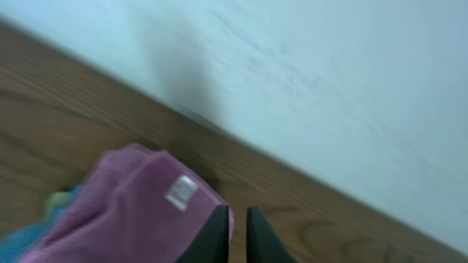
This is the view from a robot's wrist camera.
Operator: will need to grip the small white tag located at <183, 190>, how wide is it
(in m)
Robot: 0.021m
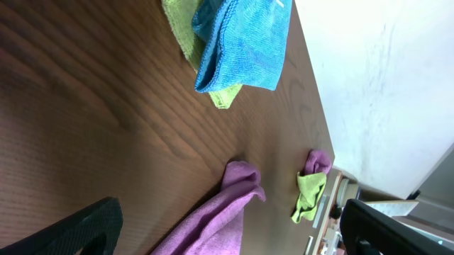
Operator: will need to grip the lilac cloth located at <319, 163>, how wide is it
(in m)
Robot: 0.071m
